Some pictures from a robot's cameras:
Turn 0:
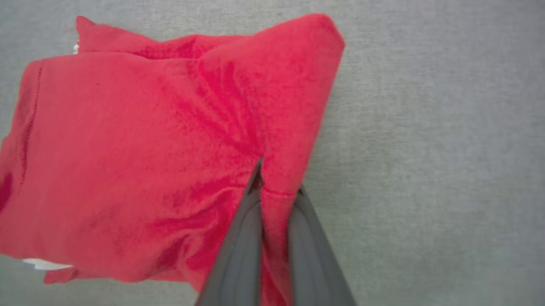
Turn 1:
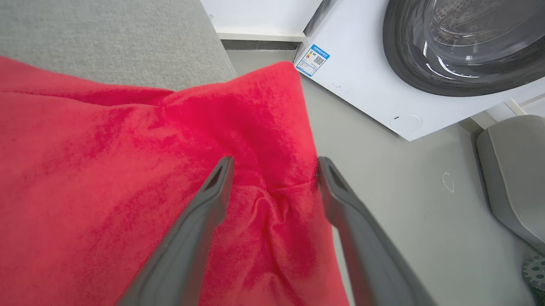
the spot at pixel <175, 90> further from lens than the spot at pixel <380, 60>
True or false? false
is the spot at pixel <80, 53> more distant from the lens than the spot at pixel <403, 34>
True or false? false
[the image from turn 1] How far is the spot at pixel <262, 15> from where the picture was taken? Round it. approximately 60 centimeters
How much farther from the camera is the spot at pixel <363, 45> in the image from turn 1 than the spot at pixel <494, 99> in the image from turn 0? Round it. 38 centimeters
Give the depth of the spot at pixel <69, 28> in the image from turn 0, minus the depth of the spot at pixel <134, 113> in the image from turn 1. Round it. 5 centimeters
